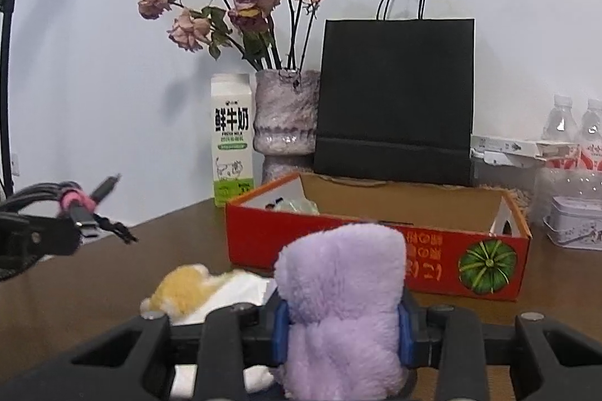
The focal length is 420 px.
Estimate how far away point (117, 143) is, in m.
1.020
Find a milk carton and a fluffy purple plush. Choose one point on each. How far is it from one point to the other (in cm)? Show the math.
Milk carton: pixel (231, 89), depth ≈ 69.1 cm
Fluffy purple plush: pixel (339, 280), depth ≈ 11.1 cm
Gap across the image ≈ 27.9 cm
Depth gap = 69.1 - 11.1 = 58.0 cm
Total distance = √(gap across the image² + depth gap²) = √(27.9² + 58.0²) = 64.4 cm
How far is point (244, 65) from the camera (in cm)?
84.0
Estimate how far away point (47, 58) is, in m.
1.088
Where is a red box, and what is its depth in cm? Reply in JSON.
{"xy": [466, 237], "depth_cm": 38.7}
